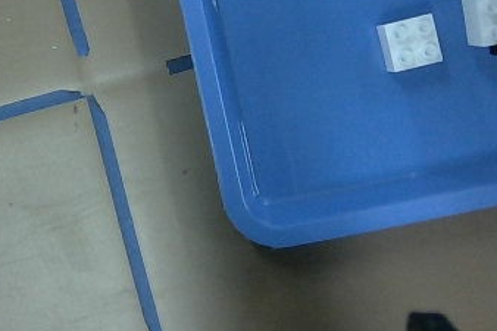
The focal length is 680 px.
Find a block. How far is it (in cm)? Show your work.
Pixel: (406, 40)
Edges: (383, 50), (437, 37)
Size in the image = sqrt((437 - 383)^2 + (50 - 37)^2) = 56 px
Actual size: about 3.7 cm
Depth = focal length * actual size / size in the image = 680 * 3.7 / 56 = 44.9 cm
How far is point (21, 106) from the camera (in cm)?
50.1
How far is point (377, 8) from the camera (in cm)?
48.1
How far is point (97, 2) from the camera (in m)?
0.50
